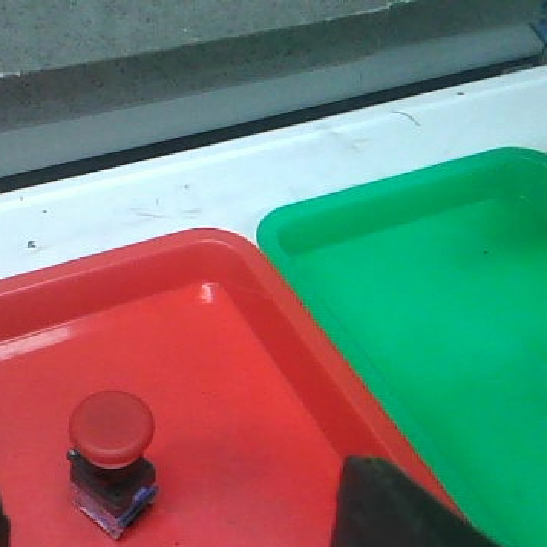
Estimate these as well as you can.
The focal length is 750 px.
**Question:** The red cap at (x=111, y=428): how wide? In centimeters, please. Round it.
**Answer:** 4 centimetres

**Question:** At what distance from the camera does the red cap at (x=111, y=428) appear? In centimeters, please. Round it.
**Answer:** 33 centimetres

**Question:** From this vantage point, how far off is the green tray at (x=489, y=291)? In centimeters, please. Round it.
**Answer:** 51 centimetres

